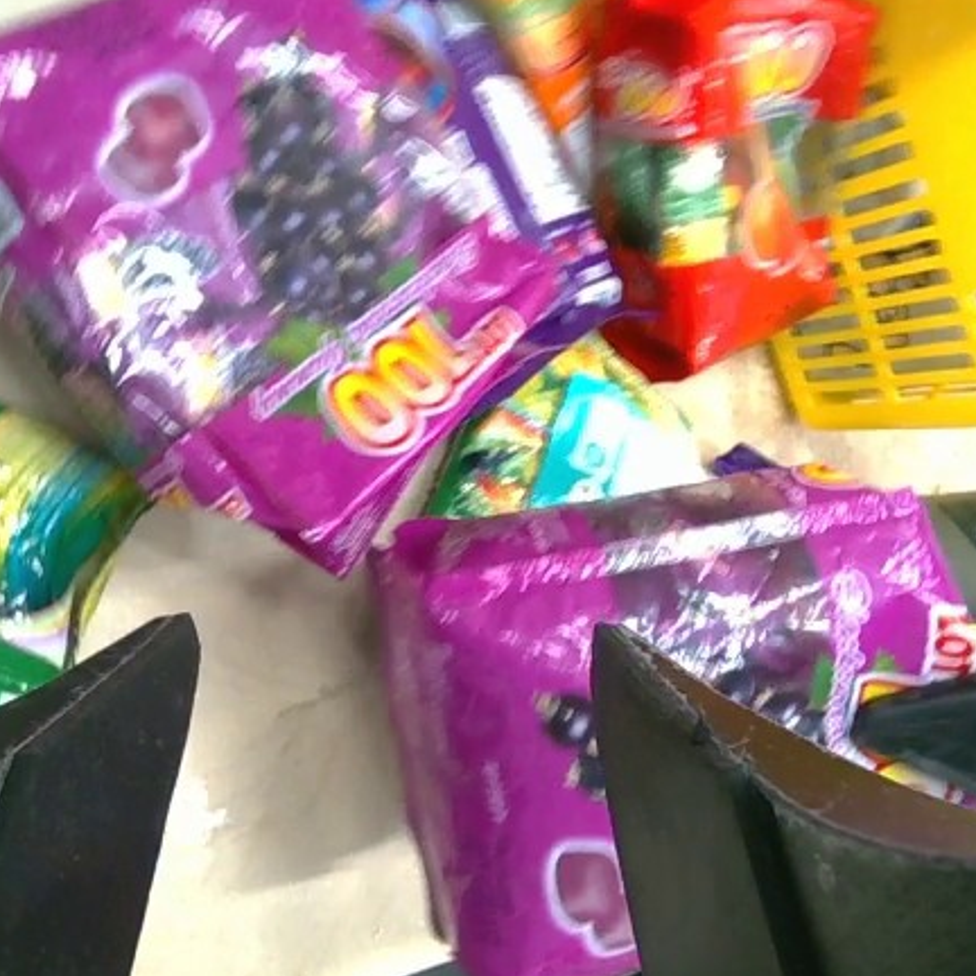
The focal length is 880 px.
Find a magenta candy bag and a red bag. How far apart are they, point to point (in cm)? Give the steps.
Magenta candy bag: pixel (190, 179), depth ≈ 22.5 cm
Red bag: pixel (733, 48), depth ≈ 35.1 cm
Difference in the image plane ≈ 20.7 cm
Depth difference = 35.1 − 22.5 = 12.6 cm
Distance = √(difference in the image plane² + depth difference²) = √(20.7² + 12.6²) = 24.2 cm
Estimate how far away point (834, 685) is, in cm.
21.7
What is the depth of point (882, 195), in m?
0.42
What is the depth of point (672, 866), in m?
0.10
